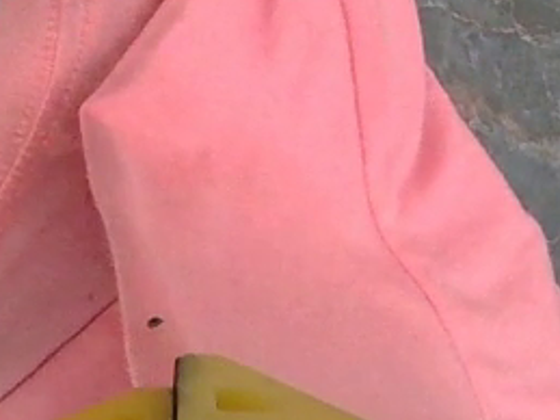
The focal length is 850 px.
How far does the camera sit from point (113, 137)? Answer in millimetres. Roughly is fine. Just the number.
186
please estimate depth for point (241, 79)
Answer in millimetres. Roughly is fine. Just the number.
204
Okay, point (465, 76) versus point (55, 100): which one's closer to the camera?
point (55, 100)
